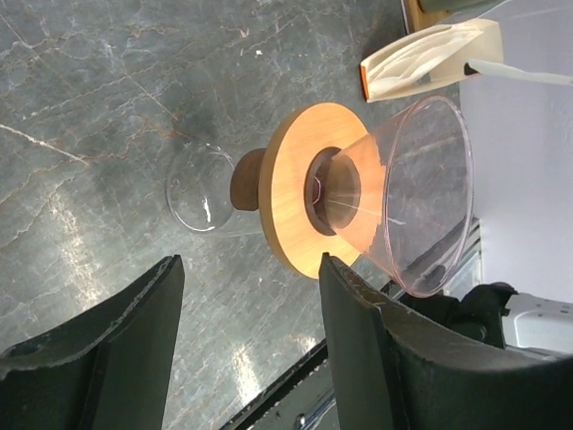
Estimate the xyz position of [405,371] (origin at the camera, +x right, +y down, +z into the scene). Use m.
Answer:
(0.019, 0.025, 0.070)

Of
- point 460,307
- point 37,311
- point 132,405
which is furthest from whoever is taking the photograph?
point 460,307

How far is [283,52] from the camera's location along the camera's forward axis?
0.46 metres

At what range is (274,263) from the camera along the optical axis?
473mm

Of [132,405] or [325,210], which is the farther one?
[325,210]

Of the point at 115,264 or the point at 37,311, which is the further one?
the point at 115,264

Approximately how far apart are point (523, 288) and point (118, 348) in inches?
39.29

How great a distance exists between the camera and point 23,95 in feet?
0.90

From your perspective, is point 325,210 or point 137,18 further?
point 137,18

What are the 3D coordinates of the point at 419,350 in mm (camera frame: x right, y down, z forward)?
(22, 22, 73)

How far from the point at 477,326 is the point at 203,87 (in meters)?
0.49

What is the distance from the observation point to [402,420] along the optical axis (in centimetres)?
7.2

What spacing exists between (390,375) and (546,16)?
0.84 m

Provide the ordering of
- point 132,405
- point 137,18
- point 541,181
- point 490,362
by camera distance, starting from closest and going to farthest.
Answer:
point 490,362 < point 132,405 < point 137,18 < point 541,181

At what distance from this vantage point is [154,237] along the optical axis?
1.181 ft

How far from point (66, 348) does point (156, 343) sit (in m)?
0.04

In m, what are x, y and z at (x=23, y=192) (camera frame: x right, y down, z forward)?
(-0.181, -0.015, 0.281)

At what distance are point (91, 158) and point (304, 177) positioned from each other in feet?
0.54

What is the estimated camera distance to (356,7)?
549 millimetres

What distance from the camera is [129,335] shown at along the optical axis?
8.5 centimetres

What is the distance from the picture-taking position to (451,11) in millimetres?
646

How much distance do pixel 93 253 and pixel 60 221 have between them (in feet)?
0.12

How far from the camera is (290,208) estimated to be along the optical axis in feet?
0.87
